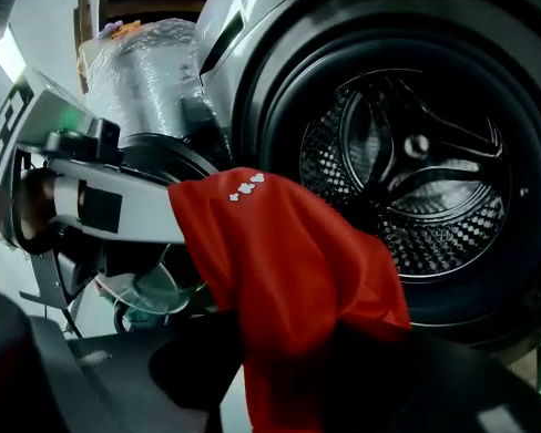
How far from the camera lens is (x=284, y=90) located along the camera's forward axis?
6.21 inches

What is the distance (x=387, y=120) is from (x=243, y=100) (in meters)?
0.443

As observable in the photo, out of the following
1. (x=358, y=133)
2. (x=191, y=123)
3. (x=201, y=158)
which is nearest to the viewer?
(x=201, y=158)

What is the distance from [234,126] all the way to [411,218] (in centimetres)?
59.8

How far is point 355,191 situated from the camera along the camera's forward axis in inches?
23.23

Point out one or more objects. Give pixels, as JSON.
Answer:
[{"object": "red cloth", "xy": [295, 274]}]

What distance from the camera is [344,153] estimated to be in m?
0.569

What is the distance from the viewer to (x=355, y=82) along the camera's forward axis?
1.266 ft

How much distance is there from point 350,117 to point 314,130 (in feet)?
0.571

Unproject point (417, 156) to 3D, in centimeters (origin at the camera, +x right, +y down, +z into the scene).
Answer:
(44.3, -19.4, 39.2)

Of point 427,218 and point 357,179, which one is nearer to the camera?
point 427,218

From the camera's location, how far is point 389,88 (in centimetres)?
34.2

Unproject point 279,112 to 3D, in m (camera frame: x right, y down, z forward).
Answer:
(0.009, -0.121, 0.179)

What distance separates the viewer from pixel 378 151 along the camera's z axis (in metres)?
0.463

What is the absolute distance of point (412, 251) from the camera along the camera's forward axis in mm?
372

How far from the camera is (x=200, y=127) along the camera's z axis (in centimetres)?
38.8

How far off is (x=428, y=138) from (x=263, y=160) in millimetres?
488

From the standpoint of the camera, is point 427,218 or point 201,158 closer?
point 201,158
